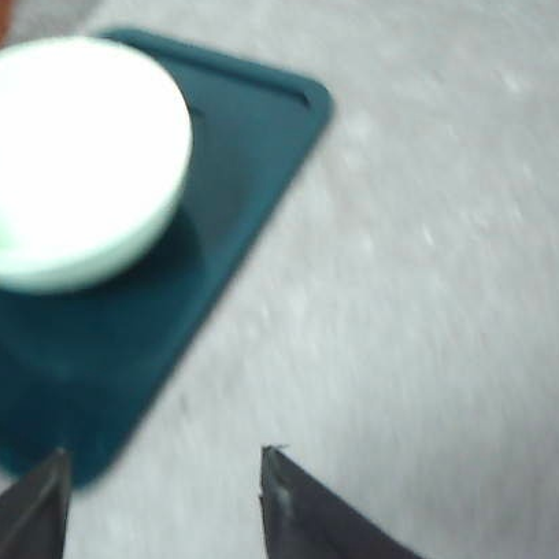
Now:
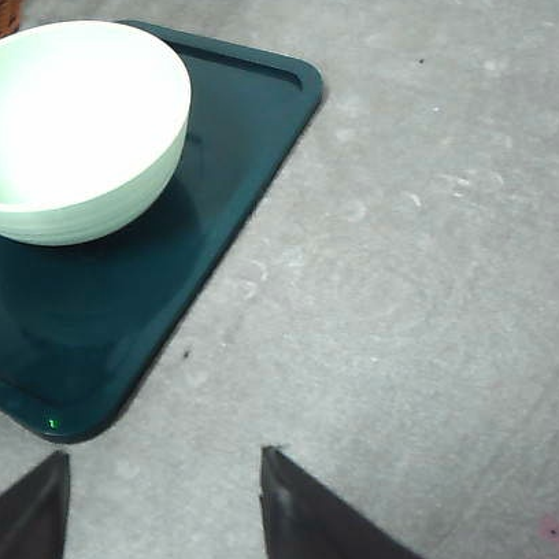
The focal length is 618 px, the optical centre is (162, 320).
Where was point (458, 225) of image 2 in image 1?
[471, 264]
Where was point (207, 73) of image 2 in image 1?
[208, 90]
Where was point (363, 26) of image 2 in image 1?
[374, 36]
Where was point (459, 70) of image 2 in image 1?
[476, 88]
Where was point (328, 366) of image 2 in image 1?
[331, 421]
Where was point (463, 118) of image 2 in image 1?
[479, 143]
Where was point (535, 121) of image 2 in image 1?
[555, 147]
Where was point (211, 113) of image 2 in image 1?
[212, 133]
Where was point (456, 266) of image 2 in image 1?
[469, 311]
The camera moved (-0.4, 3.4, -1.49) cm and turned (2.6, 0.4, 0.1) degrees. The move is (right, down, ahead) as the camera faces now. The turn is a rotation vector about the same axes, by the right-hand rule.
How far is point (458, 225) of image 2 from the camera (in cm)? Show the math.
In image 1: (471, 264)
Lens distortion: small
With the camera's turn undone = (471, 264) rotated by (-2.6, -0.4, -0.1) degrees = (465, 292)
Disparity in y = 292 - 225 = 67 px
Pixels from centre = 292 - 320 = -28 px
Depth = (focal length * move down - pixels from centre * move ahead) / disparity = (618 * 3.4 - (-28) * (-1.49)) / 67 = (2101.2 - 41.72) / 67 = 2059.48 / 67 = 30.7 cm
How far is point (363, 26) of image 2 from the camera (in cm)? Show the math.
In image 1: (374, 36)
Lens distortion: small
With the camera's turn undone = (374, 36) rotated by (-2.6, -0.4, -0.1) degrees = (365, 70)
Disparity in y = 70 - 26 = 44 px
Pixels from centre = 70 - 320 = -250 px
Depth = (focal length * move down - pixels from centre * move ahead) / disparity = (618 * 3.4 - (-250) * (-1.49)) / 44 = (2101.2 - 372.5) / 44 = 1728.7 / 44 = 39.3 cm
